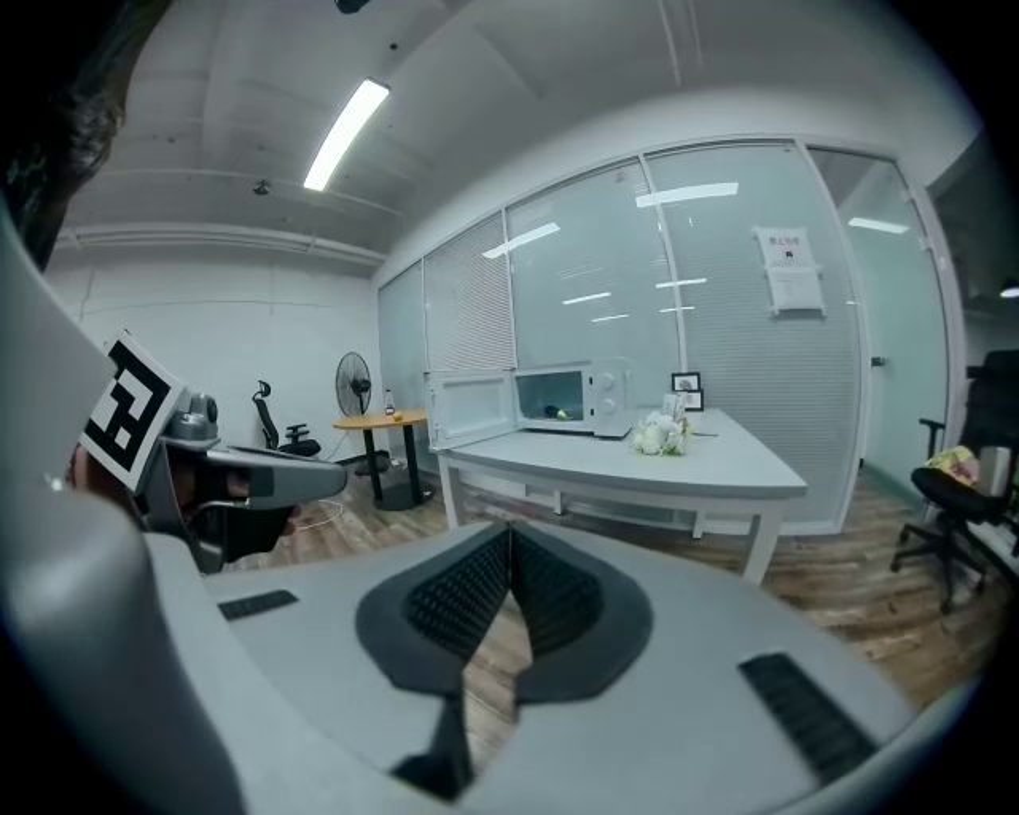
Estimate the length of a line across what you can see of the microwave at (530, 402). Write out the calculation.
Physical size ≈ 59.6 cm
Edges: (429, 410), (627, 396)
Size in the image = √((627 − 429)² + (410 − 396)²) = 198 px
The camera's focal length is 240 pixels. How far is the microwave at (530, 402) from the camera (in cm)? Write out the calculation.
Distance from the camera = focal length × physical size ÷ size in the image = 240 × 59.6 ÷ 198 = 72.2 cm
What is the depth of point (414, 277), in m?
2.346
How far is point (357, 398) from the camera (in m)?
2.481
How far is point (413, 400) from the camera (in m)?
2.574
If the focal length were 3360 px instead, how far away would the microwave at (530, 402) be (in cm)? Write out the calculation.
Distance from the camera = focal length × physical size ÷ size in the image = 3360 × 59.6 ÷ 198 = 1011.4 cm
